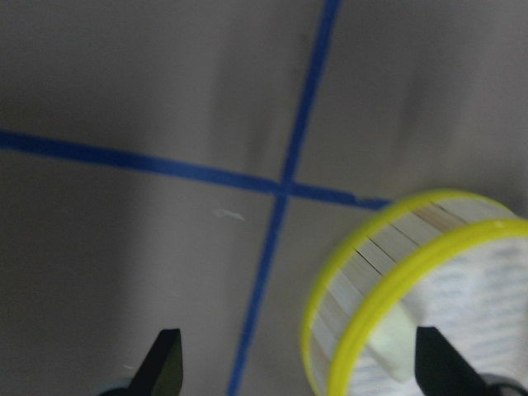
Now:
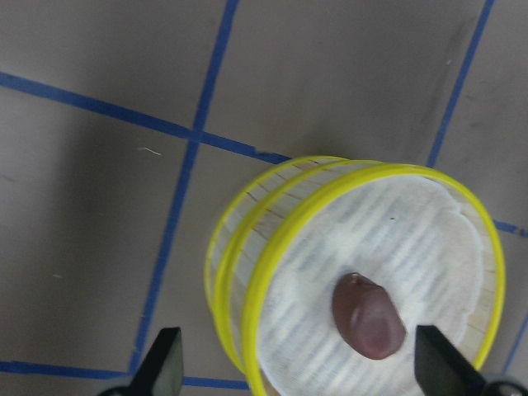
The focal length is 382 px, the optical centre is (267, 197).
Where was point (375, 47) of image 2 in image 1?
out of view
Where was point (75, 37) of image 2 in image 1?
out of view
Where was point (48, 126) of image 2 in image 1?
out of view
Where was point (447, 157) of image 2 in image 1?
out of view
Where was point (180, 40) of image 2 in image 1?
out of view
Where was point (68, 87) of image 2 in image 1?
out of view
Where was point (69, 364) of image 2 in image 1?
out of view
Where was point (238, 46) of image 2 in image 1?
out of view
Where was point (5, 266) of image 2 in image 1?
out of view
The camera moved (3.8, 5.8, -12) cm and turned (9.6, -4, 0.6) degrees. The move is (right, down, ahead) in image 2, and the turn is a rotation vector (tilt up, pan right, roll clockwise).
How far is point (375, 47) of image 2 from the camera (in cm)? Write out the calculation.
Match in image 1: out of view, so can't triangulate
Depth by eye ≈ 37.4 cm
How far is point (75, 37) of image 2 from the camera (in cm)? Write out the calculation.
Match in image 1: out of view, so can't triangulate
Depth by eye ≈ 31.9 cm
